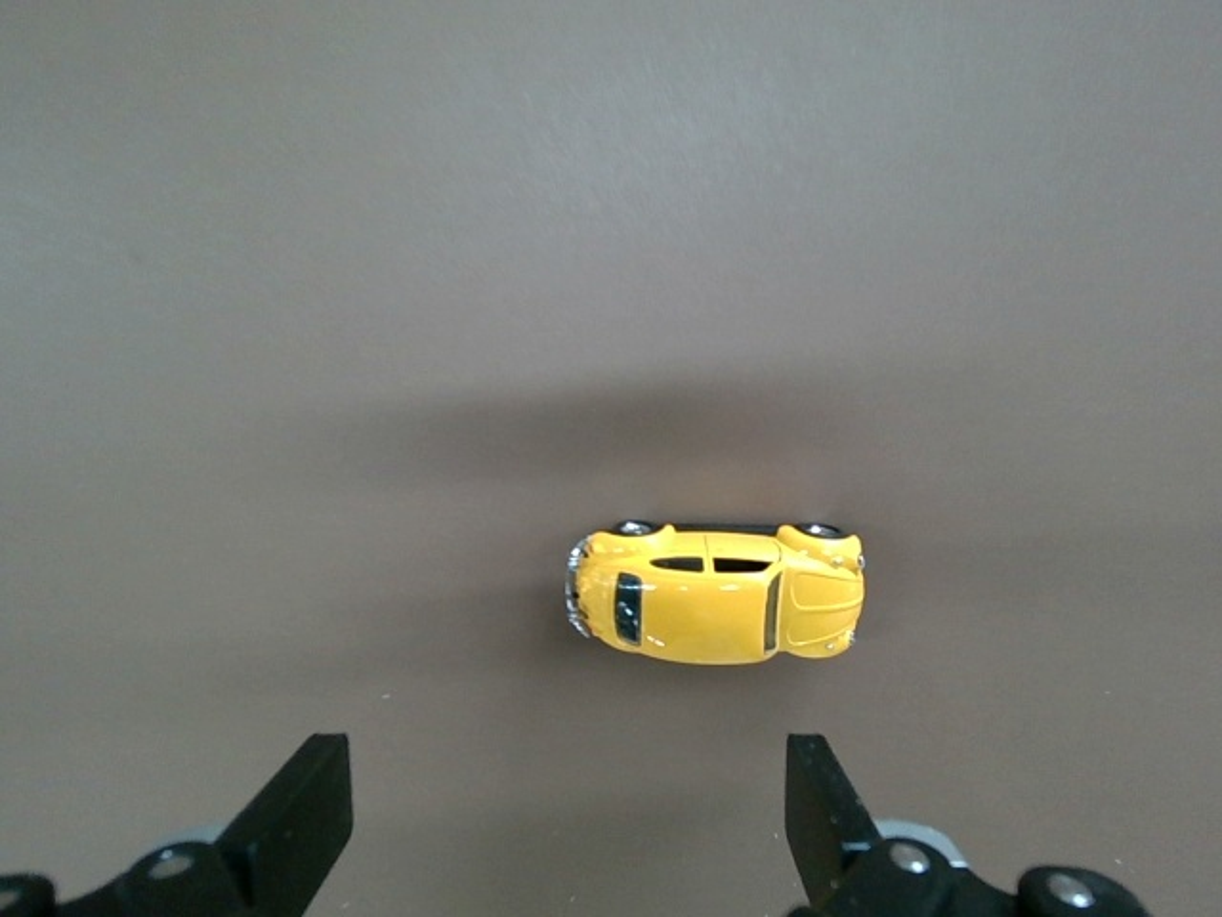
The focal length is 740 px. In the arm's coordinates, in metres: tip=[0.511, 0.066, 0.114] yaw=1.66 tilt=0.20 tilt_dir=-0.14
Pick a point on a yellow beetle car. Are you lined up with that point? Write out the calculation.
Yellow beetle car: pixel (676, 593)
Spot straight below the gripper: (601, 559)
Gap right in the image: about 0.027 m
Gap up in the image: about -0.006 m
Image right, in the arm's axes = (cos(yaw), sin(yaw)) = (cos(1.66), sin(1.66)) = (-0.089, 0.996)
Image up, in the arm's axes = (-sin(yaw), cos(yaw)) = (-0.996, -0.089)
Move = gap right * image right + gap up * image up = 0.027 * (-0.089, 0.996) + (-0.006) * (-0.996, -0.089) = (0.004, 0.027) m
Goal = tip + move = (0.511, 0.066) + (0.004, 0.027) = (0.515, 0.093) m
Length of the move = sqrt(0.004^2 + 0.027^2) = 0.027 m
Lined up (within 0.02 m)? 0.027 >= 0.02, so no
